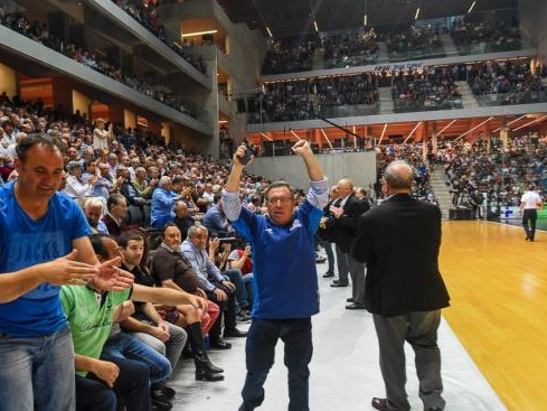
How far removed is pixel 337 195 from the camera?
6403 mm

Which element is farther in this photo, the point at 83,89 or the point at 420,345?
the point at 83,89

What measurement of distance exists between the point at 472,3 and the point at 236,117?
1975 centimetres

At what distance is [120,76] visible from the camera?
62.6 ft

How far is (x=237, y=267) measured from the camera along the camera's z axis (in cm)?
611

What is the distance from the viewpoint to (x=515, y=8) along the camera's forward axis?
36.9 meters

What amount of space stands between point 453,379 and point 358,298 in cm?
264

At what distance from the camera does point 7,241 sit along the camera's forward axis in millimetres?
1712

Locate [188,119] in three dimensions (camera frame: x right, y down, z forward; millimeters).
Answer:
(-4399, -4422, 24453)

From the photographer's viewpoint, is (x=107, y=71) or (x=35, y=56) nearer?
(x=35, y=56)

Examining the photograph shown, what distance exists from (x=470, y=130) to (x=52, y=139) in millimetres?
38346

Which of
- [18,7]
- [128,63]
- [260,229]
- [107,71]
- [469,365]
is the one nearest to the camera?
[260,229]

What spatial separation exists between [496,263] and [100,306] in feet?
29.0

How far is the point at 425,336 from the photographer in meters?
3.21

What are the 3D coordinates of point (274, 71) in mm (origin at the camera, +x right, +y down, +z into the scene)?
(24, -10202, 36859)

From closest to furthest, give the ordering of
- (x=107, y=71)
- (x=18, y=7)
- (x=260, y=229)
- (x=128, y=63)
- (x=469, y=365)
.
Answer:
1. (x=260, y=229)
2. (x=469, y=365)
3. (x=18, y=7)
4. (x=107, y=71)
5. (x=128, y=63)

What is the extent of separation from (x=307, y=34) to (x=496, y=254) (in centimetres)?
3284

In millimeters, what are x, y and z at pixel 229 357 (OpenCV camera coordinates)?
(-428, 1485, 4573)

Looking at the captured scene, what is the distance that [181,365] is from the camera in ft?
14.2

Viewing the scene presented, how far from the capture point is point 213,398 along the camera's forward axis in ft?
11.7

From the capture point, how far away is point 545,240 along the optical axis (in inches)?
518

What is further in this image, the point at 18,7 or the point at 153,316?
the point at 18,7

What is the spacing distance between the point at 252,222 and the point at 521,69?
34.0m
